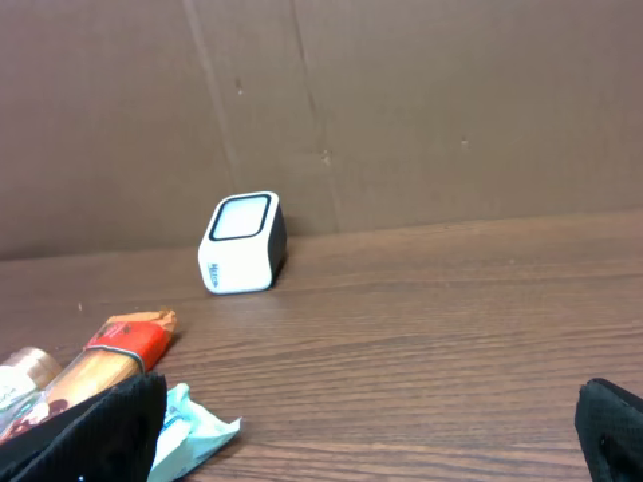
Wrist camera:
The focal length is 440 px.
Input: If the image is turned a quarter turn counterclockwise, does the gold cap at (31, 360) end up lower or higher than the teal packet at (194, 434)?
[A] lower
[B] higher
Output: [A]
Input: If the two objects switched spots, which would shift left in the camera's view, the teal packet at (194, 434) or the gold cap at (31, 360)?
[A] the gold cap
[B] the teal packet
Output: [B]
